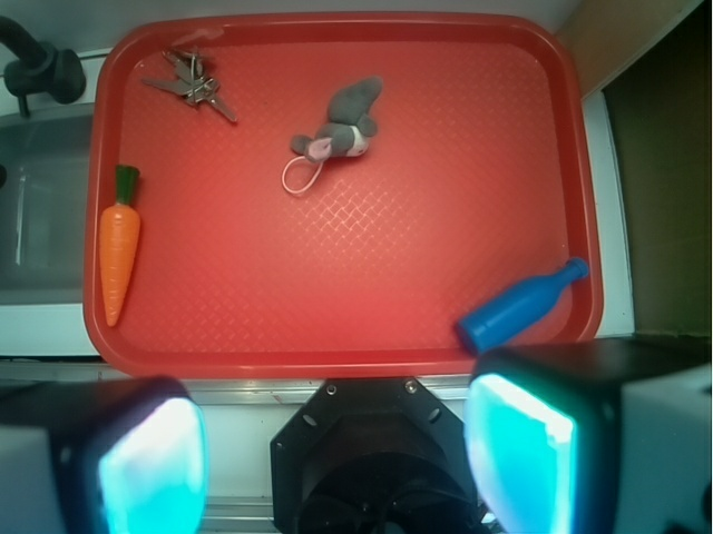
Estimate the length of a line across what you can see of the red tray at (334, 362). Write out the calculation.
True size ≈ 41.8 cm
Opposite edges: (88, 199), (590, 193)
Size in pixels = √((590 − 88)² + (199 − 193)²) = 502 px
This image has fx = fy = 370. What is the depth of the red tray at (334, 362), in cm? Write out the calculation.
Distance = focal length × true size / size in pixels = 370 × 41.8 / 502 = 30.8 cm
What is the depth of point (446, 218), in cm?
31.0
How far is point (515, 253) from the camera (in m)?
0.308
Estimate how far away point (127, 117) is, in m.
0.310
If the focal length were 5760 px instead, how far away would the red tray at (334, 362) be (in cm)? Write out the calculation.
Distance = focal length × true size / size in pixels = 5760 × 41.8 / 502 = 479.6 cm
